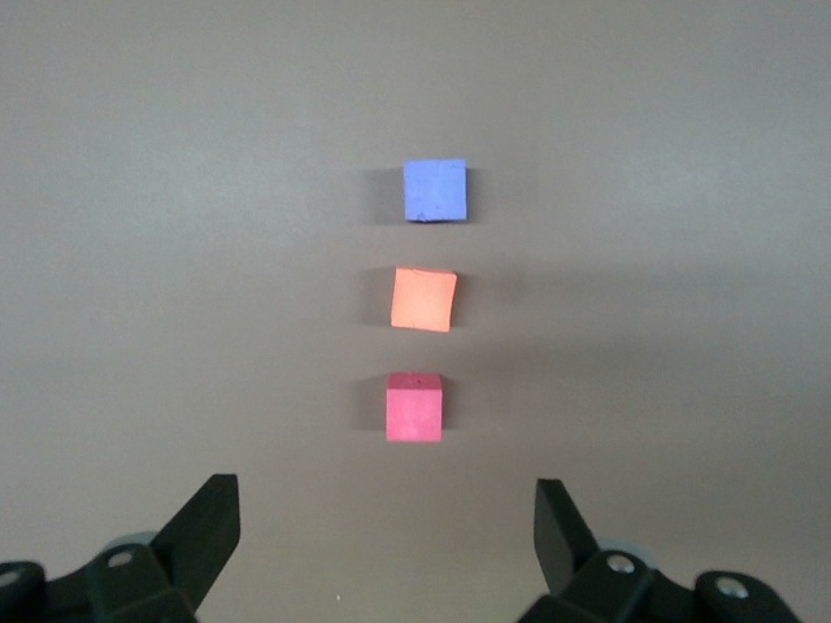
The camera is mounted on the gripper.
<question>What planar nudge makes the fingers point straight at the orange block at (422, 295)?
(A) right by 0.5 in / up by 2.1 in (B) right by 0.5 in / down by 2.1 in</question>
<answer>(A) right by 0.5 in / up by 2.1 in</answer>
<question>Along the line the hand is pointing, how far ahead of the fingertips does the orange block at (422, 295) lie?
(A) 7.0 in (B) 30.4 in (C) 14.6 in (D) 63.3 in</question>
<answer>(C) 14.6 in</answer>
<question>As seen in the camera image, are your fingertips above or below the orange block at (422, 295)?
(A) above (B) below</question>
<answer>(B) below</answer>
